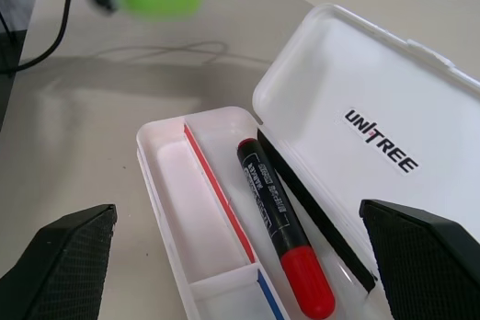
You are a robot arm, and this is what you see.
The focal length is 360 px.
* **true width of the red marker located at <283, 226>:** 0.7 in
